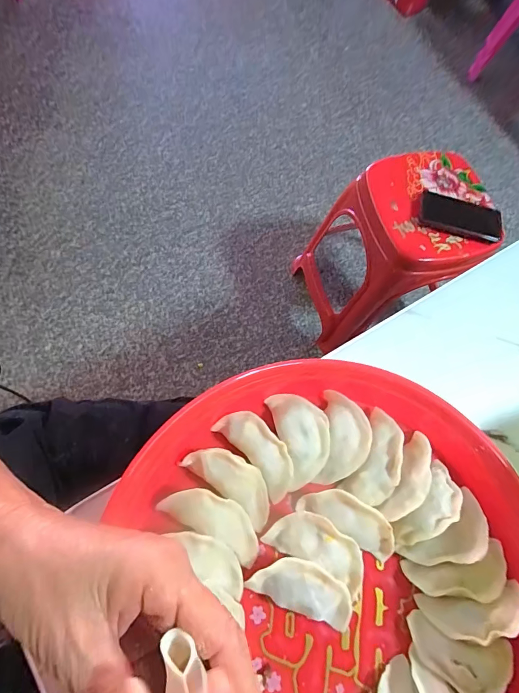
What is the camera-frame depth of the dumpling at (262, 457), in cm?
28.3
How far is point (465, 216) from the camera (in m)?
0.717
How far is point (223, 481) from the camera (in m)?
0.258
